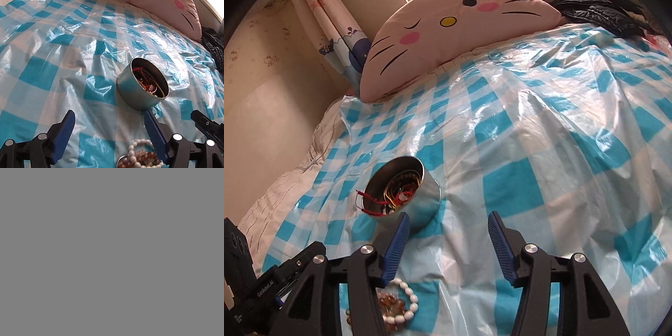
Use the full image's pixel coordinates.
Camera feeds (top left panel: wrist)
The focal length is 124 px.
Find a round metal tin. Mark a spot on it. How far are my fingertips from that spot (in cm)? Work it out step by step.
Where the fingertips would meet: pixel (108, 112), depth: about 13.1 cm
Round metal tin: pixel (141, 88), depth: about 19.1 cm
Forward = object depth - fingertip depth = 19.1 - 13.1 = 6.0 cm
Right of the fingertips: about 5.2 cm
Down from the fingertips: about -2.3 cm
Straight-line distance = sqrt(forward^2 + right^2 + down^2) = sqrt(6.0^2 + 5.2^2 + (-2.3)^2) = 8.3 cm
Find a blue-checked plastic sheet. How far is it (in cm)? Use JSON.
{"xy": [29, 70], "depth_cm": 17.5}
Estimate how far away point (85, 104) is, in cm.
18.0
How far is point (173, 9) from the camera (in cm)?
67.7
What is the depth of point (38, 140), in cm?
6.6
